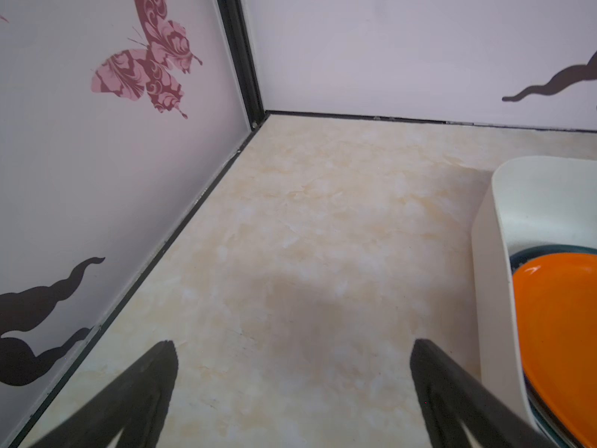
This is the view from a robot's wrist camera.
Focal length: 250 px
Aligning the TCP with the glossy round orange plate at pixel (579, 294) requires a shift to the right.
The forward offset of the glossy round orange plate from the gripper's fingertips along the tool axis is ninety-one millimetres.
